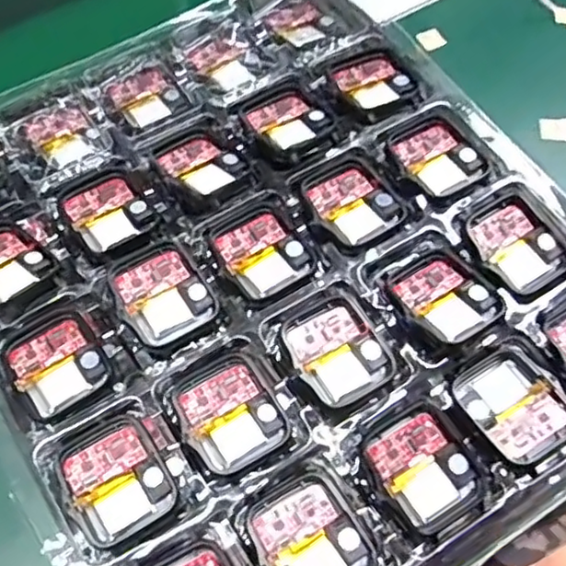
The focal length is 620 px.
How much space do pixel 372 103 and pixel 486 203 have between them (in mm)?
76

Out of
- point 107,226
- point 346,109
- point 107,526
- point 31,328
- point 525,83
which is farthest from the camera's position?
point 525,83

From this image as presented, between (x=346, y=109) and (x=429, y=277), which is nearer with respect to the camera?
(x=429, y=277)

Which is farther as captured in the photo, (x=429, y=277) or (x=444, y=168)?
(x=444, y=168)

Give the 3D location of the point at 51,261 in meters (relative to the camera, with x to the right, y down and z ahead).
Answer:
(-0.101, -0.009, 0.264)

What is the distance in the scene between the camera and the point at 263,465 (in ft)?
0.779

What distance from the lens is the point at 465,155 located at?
1.005ft

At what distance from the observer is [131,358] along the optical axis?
25.5cm

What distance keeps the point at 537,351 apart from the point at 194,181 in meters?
0.165

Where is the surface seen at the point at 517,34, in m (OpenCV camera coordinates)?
(0.159, -0.168, 0.460)

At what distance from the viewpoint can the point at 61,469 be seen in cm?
22.4

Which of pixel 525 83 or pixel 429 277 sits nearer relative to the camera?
pixel 429 277

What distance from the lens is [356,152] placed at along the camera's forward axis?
0.304 metres

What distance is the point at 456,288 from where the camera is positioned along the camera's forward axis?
0.890ft

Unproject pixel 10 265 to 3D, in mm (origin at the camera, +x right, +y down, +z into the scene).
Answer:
(-119, -7, 263)

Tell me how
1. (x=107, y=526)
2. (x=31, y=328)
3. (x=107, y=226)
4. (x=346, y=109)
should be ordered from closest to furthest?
1. (x=107, y=526)
2. (x=31, y=328)
3. (x=107, y=226)
4. (x=346, y=109)

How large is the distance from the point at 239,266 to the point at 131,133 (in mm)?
100

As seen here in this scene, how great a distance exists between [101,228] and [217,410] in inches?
3.98

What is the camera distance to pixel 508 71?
435 mm

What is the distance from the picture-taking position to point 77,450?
8.99 inches

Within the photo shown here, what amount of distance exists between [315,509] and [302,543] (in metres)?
0.013

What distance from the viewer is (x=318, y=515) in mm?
226
